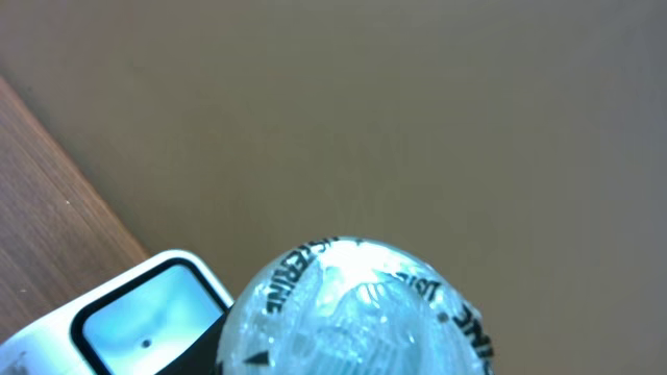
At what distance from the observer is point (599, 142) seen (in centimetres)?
22.8

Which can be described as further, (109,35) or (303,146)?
(109,35)

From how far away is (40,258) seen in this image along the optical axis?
10.42 inches

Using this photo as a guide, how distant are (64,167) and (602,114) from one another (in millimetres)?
465

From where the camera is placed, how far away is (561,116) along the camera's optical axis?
9.13 inches

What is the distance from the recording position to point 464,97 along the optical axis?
24.7 centimetres

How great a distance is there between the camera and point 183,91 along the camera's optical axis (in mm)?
309

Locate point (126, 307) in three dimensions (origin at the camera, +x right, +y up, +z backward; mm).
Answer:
(-131, -78, -215)

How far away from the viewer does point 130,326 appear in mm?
211

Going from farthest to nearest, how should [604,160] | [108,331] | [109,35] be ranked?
[109,35], [604,160], [108,331]

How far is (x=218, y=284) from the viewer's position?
26.0 cm

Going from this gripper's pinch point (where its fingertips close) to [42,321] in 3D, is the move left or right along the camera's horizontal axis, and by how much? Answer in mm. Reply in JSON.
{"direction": "left", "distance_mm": 162}

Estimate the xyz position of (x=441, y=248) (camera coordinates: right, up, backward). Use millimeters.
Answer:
(89, -49, -269)

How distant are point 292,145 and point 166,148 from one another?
0.130m

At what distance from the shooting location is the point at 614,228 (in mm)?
233

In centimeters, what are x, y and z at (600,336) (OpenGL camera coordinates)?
(19.9, -11.1, -24.6)

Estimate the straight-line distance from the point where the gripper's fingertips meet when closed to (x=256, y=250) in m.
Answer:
0.231

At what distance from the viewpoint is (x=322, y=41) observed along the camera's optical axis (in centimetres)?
26.8

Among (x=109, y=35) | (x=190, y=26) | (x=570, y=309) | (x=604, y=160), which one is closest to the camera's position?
(x=604, y=160)

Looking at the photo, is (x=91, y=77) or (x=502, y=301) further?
(x=91, y=77)

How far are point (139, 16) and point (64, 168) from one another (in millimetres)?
168

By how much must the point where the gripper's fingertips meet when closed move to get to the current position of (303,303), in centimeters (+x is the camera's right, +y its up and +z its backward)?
(-0.6, 0.9, 2.1)

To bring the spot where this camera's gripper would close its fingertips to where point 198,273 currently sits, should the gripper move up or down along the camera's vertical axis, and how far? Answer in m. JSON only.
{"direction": "down", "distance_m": 0.031}

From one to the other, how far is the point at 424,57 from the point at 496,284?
18.3 centimetres

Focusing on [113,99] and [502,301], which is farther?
[113,99]

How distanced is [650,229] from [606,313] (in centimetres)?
6.7

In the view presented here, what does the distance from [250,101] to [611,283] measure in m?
0.311
